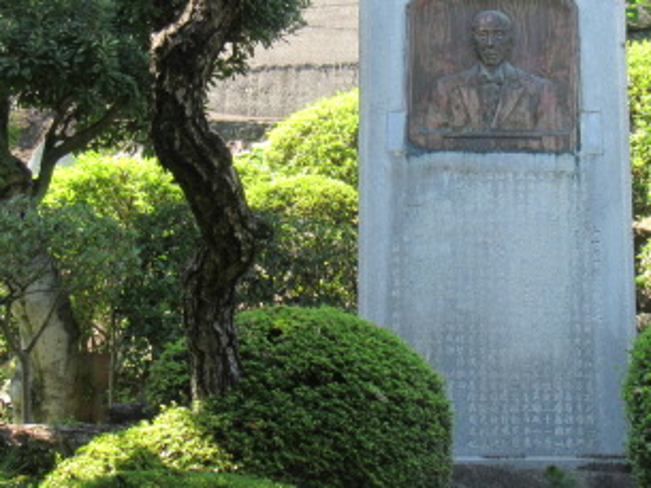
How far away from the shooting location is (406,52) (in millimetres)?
7042

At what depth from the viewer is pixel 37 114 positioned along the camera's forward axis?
40.0 feet

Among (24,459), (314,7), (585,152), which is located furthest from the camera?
(314,7)

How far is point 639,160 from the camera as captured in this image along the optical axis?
9.18m

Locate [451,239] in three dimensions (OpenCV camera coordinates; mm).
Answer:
(646, -21, 6909)

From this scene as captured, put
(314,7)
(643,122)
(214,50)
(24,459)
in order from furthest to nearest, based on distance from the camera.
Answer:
(314,7)
(643,122)
(24,459)
(214,50)

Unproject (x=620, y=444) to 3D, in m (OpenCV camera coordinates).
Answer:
(1.47, 1.01, 6.72)

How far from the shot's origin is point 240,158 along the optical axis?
9976 mm

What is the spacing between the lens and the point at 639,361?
5790 millimetres

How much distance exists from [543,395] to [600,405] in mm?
294

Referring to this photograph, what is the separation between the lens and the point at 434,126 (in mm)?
6978

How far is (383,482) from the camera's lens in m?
5.22

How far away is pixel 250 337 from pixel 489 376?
5.55 ft

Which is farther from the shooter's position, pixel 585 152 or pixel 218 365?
pixel 585 152

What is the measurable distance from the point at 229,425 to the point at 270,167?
4.65 m

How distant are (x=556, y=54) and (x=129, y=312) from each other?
2.74 meters

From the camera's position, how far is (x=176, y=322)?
7597 millimetres

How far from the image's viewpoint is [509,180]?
22.7 ft

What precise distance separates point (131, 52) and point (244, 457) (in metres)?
2.96

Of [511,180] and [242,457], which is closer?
[242,457]

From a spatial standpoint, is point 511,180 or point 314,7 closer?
point 511,180

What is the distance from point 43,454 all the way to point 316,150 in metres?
4.07

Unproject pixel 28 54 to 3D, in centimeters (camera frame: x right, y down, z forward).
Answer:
(-155, -100, 717)
